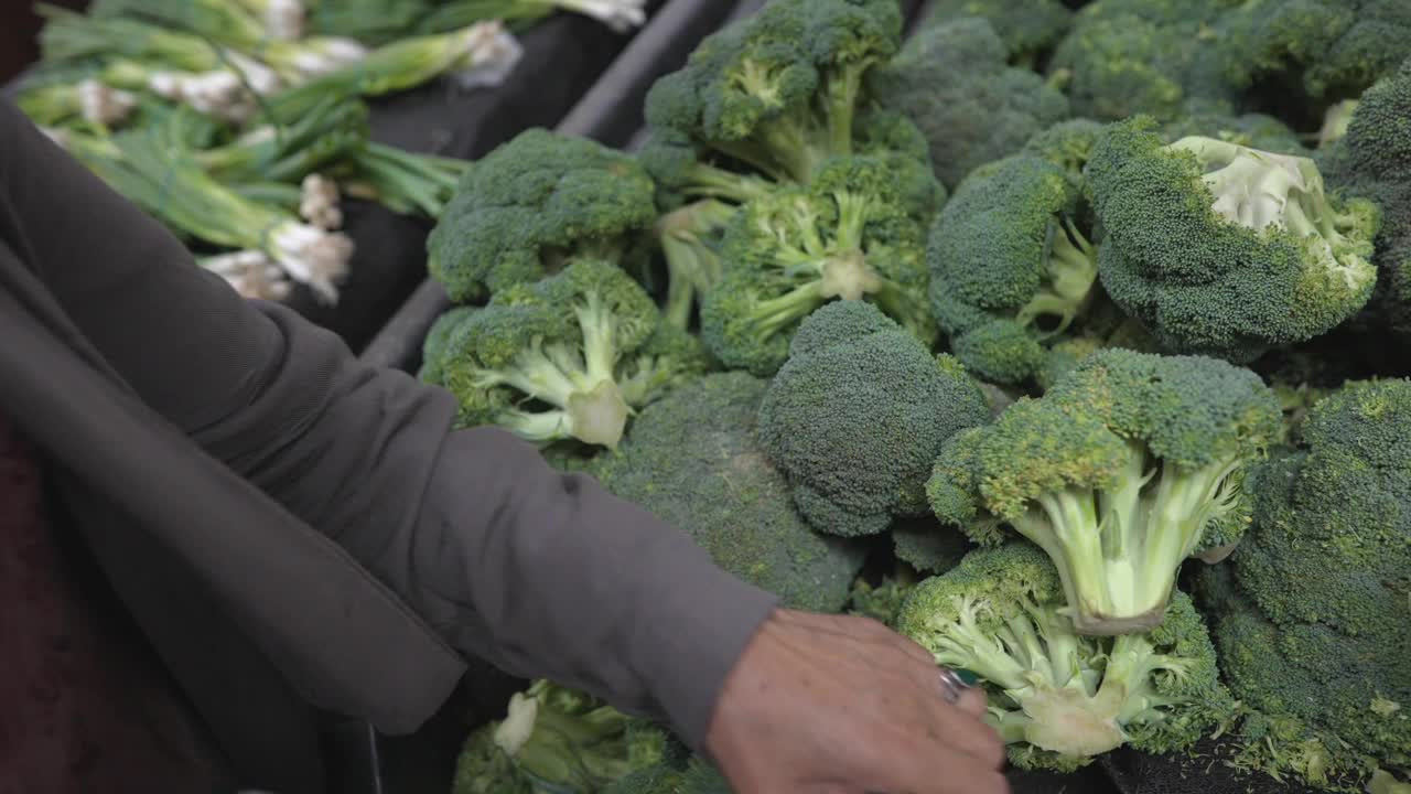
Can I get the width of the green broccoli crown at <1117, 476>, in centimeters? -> 15
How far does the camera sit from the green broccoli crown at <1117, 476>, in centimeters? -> 51
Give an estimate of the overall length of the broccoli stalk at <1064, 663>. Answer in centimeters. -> 14
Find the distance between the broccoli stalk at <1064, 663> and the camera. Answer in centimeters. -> 53
